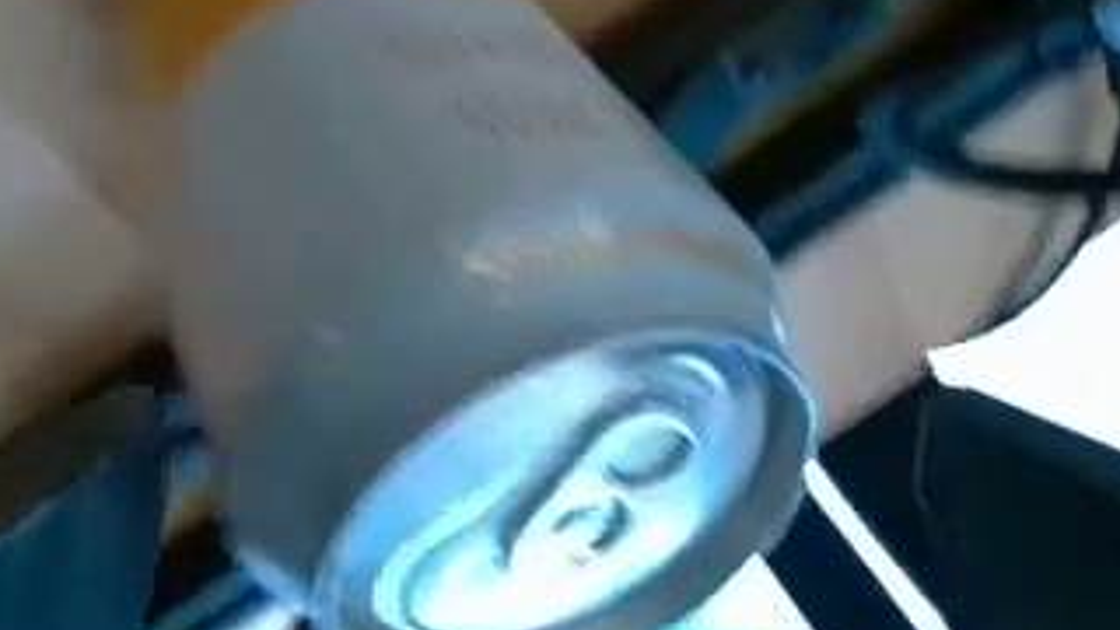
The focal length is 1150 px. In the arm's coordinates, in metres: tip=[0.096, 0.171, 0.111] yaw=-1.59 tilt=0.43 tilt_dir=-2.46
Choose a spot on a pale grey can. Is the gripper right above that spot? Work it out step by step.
Pale grey can: at (481, 404)
Going straight down, the gripper lands at: (563, 413)
Gap right in the image ≈ -0.009 m
Gap up in the image ≈ 0.005 m
Image right, in the arm's axes = (cos(yaw), sin(yaw)) = (cos(-1.59), sin(-1.59)) = (-0.019, -1.000)
Image up, in the arm's axes = (-sin(yaw), cos(yaw)) = (1.000, -0.019)
Move = gap right · image right + gap up · image up = -0.009 · (-0.019, -1.000) + 0.005 · (1.000, -0.019) = (0.005, 0.009) m
New position = tip + move = (0.096, 0.171) + (0.005, 0.009) = (0.101, 0.180) m
Distance to move = √(0.005² + 0.009²) = 0.010 m
Lined up (within 0.02 m)? 0.010 < 0.02, so yes
